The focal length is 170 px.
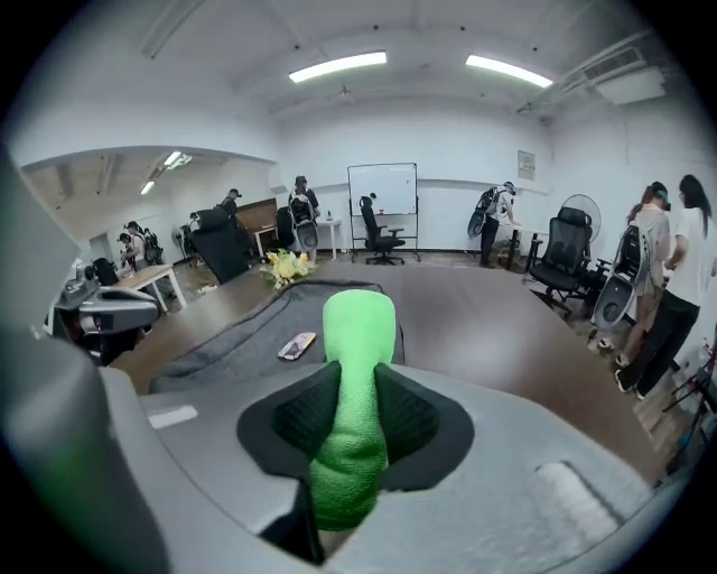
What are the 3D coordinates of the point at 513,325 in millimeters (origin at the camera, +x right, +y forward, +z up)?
(350, 297, -103)

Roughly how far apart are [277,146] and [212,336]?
13.236 feet

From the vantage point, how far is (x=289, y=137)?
107.97 inches

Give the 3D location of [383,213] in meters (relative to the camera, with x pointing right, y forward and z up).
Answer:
(0.446, 2.904, 1.192)

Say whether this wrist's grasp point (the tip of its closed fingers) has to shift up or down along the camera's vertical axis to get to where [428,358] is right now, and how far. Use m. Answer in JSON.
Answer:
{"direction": "down", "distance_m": 0.080}

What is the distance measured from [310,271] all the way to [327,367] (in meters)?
0.615

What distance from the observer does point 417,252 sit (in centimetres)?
322.1

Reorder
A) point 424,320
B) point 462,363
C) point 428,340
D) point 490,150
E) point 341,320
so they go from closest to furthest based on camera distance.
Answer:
point 341,320
point 462,363
point 428,340
point 424,320
point 490,150

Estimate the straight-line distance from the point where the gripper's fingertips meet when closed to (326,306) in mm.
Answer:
47

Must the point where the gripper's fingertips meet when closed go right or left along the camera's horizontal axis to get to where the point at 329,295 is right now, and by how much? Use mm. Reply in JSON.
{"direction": "left", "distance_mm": 66}

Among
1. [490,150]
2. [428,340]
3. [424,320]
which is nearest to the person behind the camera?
[428,340]

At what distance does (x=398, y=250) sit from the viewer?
3322 mm

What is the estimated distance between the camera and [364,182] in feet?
8.976

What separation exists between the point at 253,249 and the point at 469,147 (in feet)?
17.074

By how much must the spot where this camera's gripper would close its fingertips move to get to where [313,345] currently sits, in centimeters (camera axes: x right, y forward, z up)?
(-7.0, 16.4, -5.8)

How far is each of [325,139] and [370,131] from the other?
87.4 centimetres

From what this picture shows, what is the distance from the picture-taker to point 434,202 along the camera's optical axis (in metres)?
2.828

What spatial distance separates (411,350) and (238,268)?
57.84 inches

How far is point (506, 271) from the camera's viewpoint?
1.829 feet

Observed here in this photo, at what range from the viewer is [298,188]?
89.28 inches

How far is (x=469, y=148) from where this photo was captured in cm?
224.3

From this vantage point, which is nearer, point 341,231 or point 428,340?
point 428,340

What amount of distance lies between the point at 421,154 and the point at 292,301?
3.354 meters

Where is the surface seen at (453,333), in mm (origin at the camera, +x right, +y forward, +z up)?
(190, 308, -108)

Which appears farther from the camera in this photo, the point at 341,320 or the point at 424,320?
the point at 424,320

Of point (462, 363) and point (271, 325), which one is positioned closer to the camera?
point (462, 363)

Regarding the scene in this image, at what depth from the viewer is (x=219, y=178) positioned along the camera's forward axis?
3.372m
